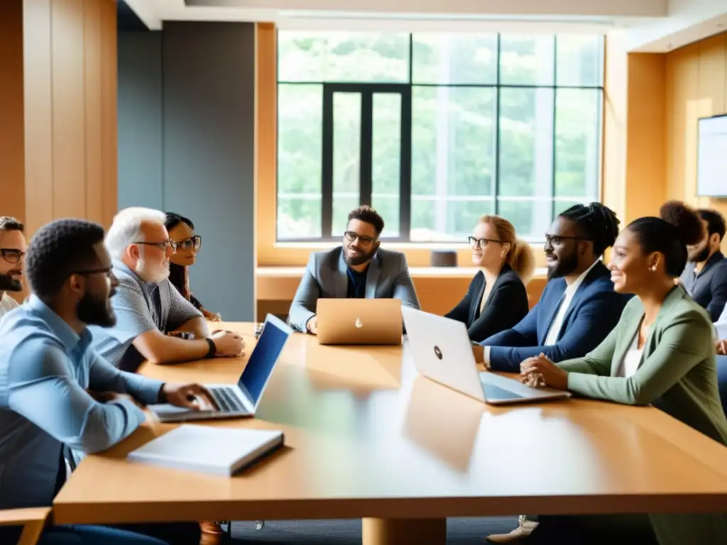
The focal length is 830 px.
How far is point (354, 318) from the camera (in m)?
3.52
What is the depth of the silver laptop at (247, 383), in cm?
227.9
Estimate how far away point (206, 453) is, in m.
1.82
